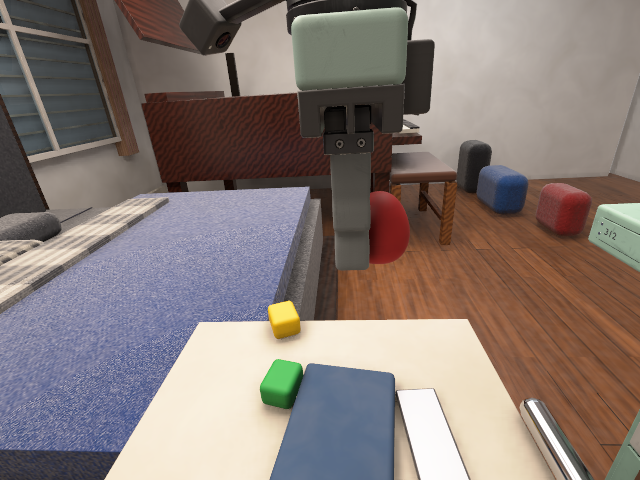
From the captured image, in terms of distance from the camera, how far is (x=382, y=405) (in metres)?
0.416

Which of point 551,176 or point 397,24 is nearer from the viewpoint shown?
point 397,24

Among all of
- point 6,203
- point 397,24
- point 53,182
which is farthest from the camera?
point 53,182

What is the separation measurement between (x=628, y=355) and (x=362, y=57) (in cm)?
200.9

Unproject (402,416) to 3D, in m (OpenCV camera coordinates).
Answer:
(0.105, 0.224, 0.416)

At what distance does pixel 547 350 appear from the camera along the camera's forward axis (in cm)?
153.3

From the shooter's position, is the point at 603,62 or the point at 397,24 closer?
the point at 397,24

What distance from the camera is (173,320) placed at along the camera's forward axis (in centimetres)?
90.0

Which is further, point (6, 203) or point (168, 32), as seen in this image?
point (168, 32)

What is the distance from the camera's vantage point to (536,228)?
108.67 inches

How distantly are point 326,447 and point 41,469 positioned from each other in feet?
1.977

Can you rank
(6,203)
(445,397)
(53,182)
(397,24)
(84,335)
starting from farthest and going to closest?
(53,182), (6,203), (84,335), (445,397), (397,24)

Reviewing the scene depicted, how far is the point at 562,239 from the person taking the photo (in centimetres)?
254.8

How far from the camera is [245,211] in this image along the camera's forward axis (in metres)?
1.703

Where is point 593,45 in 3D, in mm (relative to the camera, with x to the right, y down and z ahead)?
(2880, -2048, 3453)

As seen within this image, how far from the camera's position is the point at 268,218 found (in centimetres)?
158.7

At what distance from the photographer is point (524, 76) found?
11.837 feet

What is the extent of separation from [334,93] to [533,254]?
8.867 feet

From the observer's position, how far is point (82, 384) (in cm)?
71.3

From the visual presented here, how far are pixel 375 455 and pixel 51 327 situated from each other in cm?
96.9

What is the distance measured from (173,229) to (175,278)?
496 millimetres

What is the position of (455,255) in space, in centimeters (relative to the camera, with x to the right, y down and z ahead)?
(100.0, 11.4, 241.9)

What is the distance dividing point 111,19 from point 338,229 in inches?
182.41
